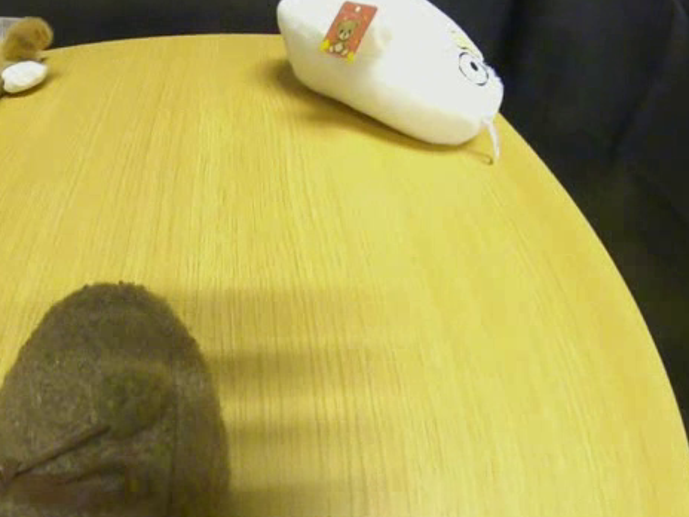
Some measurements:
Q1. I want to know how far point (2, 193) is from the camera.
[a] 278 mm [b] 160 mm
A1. [a] 278 mm

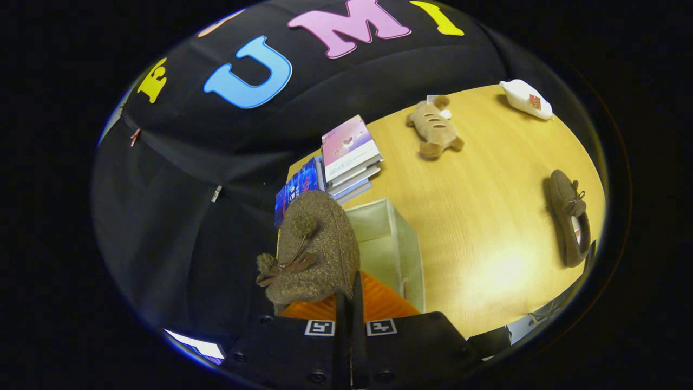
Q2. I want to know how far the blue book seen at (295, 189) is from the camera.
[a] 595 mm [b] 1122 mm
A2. [a] 595 mm

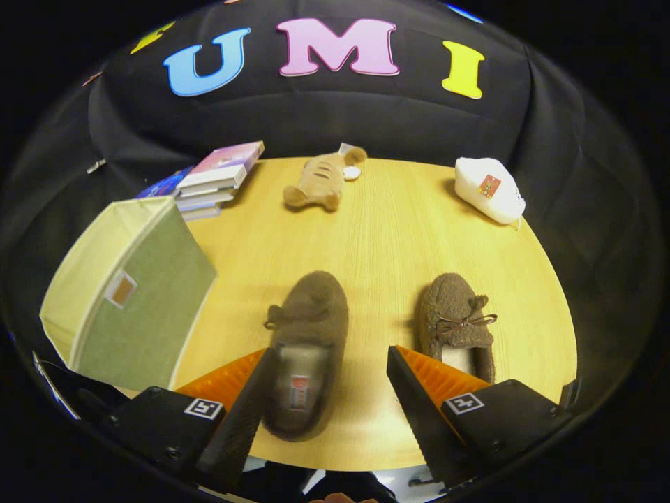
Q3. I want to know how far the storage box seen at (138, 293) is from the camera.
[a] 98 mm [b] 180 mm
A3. [b] 180 mm

